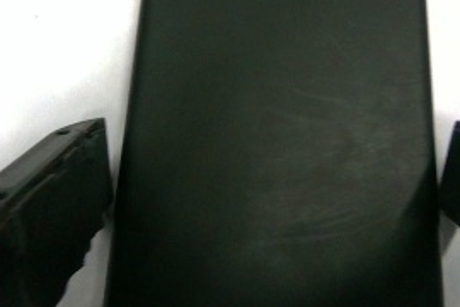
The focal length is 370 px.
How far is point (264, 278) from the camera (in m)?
0.086
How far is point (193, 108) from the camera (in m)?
0.093
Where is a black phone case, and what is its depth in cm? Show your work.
Position in the image: (275, 234)
Opposite edges: (128, 124), (430, 124)
Size in the image = 430 - 128 = 302 px
Real size ≈ 7.6 cm
Distance = focal length * real size / size in the image = 370 * 7.6 / 302 = 9.3 cm
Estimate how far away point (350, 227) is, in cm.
8.9
